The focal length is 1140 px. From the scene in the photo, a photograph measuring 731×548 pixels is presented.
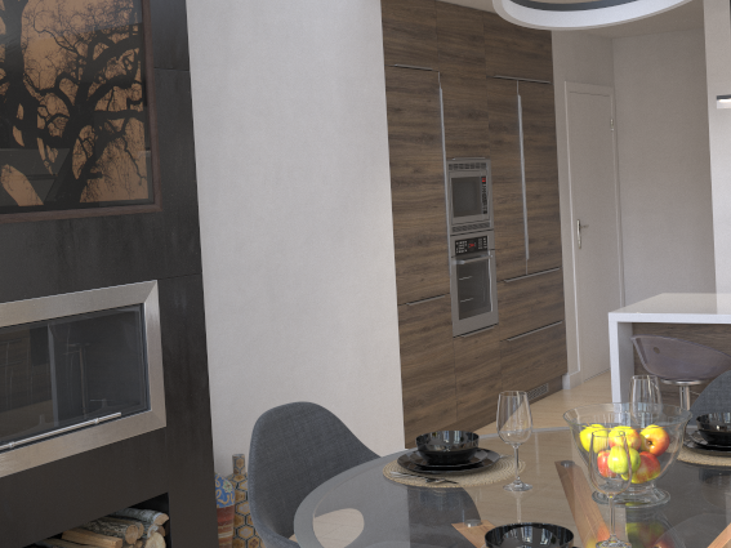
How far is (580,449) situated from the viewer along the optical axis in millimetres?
2502

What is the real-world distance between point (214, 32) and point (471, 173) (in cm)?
237

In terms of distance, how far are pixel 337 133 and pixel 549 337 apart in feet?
9.13

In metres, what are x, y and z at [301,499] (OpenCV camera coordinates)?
(-0.17, 0.61, 3.13)

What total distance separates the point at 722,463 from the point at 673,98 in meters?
6.19

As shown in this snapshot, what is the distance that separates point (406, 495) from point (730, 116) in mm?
4624

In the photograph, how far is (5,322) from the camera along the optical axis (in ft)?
11.2

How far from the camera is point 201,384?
13.7 feet

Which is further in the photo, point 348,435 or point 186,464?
point 186,464

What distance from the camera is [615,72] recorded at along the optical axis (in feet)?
28.7

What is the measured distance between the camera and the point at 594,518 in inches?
94.7

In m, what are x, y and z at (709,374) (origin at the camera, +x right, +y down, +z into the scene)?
(1.45, 0.42, 4.85)

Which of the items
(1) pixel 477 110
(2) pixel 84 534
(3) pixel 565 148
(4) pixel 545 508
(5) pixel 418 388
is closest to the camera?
(4) pixel 545 508

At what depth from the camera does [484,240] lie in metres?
6.84

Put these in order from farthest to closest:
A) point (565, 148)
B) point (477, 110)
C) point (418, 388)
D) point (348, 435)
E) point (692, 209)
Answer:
point (692, 209)
point (565, 148)
point (477, 110)
point (418, 388)
point (348, 435)

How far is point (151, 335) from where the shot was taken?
12.9 feet

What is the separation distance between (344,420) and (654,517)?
3230 mm

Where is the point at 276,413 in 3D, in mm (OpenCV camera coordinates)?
(-244, 382, 3163)

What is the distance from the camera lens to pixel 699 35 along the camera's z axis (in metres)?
8.38

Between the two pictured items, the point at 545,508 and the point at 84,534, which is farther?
the point at 84,534

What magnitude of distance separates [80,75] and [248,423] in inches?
72.7

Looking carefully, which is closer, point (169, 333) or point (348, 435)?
point (348, 435)

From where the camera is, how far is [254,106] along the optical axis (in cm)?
494
